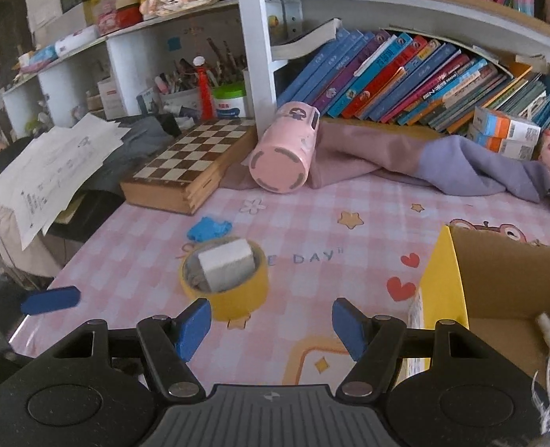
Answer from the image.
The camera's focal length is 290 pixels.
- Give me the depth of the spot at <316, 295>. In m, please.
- 0.306 m
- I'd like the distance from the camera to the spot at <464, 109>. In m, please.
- 0.467 m
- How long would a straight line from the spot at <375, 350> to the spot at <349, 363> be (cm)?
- 19.7 cm
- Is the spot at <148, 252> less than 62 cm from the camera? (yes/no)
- yes
